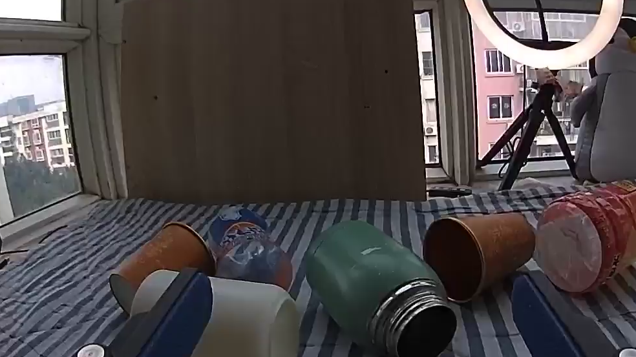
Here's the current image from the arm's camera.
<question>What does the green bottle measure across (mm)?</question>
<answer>71</answer>
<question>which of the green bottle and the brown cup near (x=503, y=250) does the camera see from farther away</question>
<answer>brown cup</answer>
